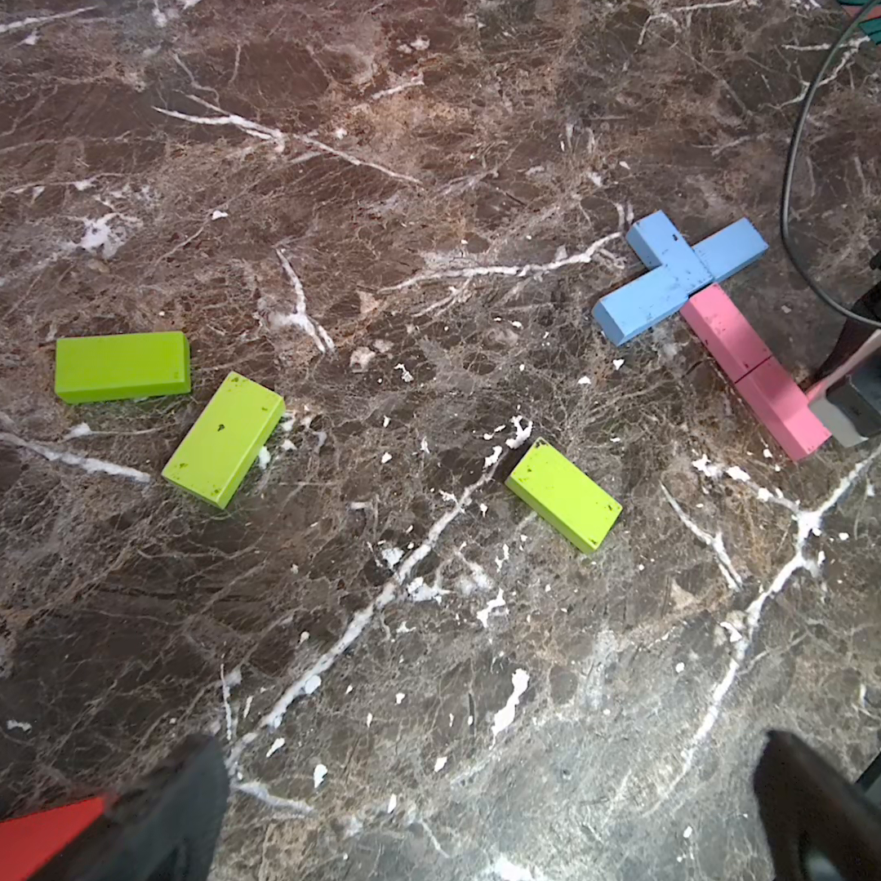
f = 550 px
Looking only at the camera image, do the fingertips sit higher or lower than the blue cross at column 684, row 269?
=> In the camera image, the fingertips appear lower than the blue cross at column 684, row 269.
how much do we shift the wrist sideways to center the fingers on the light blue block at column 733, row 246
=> Should be 17.8 centimetres right.
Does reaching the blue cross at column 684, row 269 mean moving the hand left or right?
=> Pretty sure it's right.
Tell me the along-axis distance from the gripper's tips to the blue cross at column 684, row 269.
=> The blue cross at column 684, row 269: 32.9 centimetres.
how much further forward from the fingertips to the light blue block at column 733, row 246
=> Approx. 35.5 centimetres.
